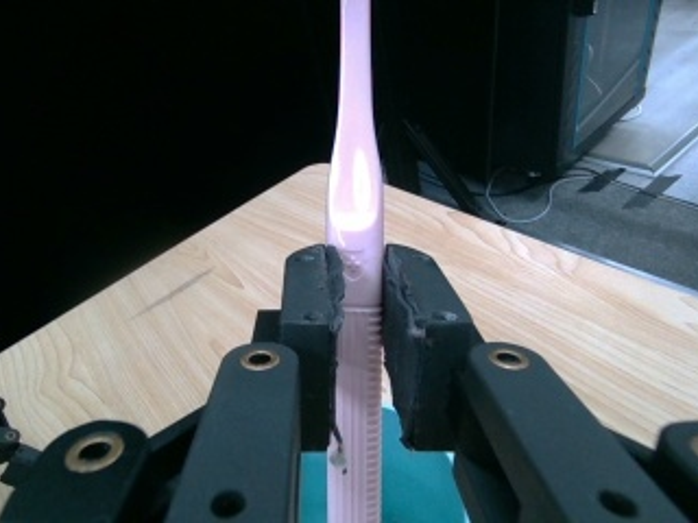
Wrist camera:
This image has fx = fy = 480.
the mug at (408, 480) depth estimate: 0.20 metres.
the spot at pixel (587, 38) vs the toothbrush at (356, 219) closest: The toothbrush at (356, 219).
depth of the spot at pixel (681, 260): 1.23 metres.
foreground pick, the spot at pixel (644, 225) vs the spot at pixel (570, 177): The spot at pixel (644, 225).
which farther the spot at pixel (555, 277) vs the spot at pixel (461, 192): The spot at pixel (461, 192).
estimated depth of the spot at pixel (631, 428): 0.27 metres.
